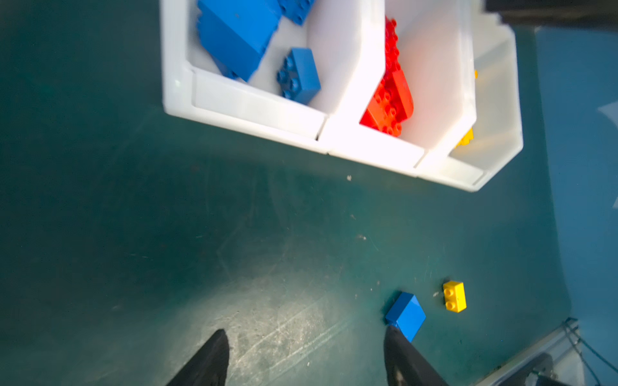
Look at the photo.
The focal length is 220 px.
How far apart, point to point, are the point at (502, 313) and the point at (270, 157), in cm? 44.4 cm
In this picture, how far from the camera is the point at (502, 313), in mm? 356 mm
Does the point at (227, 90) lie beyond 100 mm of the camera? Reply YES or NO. YES
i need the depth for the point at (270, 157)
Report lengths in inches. 7.4 in
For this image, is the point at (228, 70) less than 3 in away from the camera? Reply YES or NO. NO
